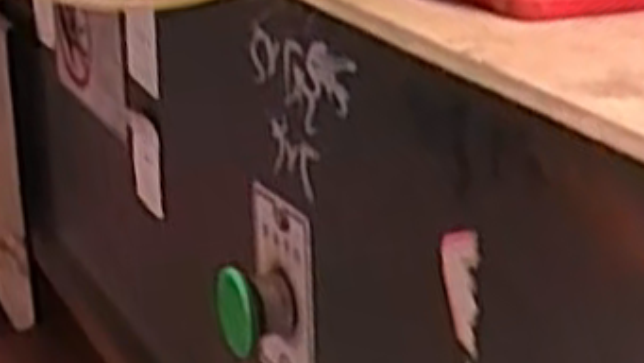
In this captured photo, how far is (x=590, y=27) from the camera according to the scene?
571mm

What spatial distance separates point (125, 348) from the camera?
34.02 inches

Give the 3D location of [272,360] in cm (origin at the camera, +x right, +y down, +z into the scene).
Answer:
(-2.3, 8.4, 63.5)

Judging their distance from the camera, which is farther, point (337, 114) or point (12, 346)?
point (12, 346)

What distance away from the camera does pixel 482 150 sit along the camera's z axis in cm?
43.0

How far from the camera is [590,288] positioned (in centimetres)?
38.8

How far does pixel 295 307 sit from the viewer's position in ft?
2.016

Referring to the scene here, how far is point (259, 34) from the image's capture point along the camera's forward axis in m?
0.599

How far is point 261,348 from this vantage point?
0.632m

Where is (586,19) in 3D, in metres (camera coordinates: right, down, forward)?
(0.115, -0.070, 0.577)

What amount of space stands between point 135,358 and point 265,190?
27.7cm

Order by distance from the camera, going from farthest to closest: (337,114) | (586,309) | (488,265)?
(337,114) → (488,265) → (586,309)

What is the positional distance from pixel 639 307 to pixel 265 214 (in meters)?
0.272

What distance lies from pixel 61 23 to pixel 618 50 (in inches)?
18.76

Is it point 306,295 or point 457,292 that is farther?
point 306,295

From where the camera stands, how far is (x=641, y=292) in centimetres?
37.0

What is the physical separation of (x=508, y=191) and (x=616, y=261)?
6.0cm

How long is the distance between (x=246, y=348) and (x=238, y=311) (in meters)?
0.023

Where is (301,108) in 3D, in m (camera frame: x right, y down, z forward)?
(-0.009, -0.032, 0.578)

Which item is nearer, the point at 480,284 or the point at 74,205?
the point at 480,284

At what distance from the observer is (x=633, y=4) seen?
59.5 cm

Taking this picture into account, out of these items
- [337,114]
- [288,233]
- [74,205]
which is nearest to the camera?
[337,114]

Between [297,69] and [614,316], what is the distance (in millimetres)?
220
